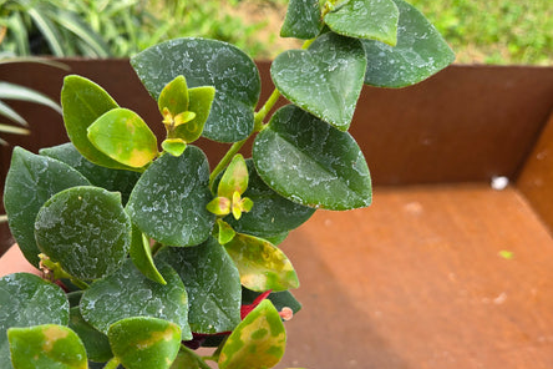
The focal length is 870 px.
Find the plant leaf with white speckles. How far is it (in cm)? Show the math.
Location: (207, 72)
Endpoints: (151, 46), (253, 109)
Span in pixels = √((253 − 151)² + (109 − 46)²) = 120 px
Real span ≈ 4.8 cm
Depth = focal length × real span ÷ span in pixels = 870 × 4.8 ÷ 120 = 34.8 cm
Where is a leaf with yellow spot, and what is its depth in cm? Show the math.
Location: (47, 353)
Endpoints: (9, 343), (86, 363)
Span in pixels = √((86 − 9)² + (363 − 343)²) = 80 px
Real span ≈ 2.8 cm
Depth = focal length × real span ÷ span in pixels = 870 × 2.8 ÷ 80 = 30.4 cm
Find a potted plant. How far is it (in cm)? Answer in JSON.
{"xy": [191, 239], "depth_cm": 33.7}
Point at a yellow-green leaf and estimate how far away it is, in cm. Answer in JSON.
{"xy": [254, 342], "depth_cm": 35.5}
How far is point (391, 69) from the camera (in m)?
0.331
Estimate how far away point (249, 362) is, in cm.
36.4
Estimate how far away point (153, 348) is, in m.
0.323
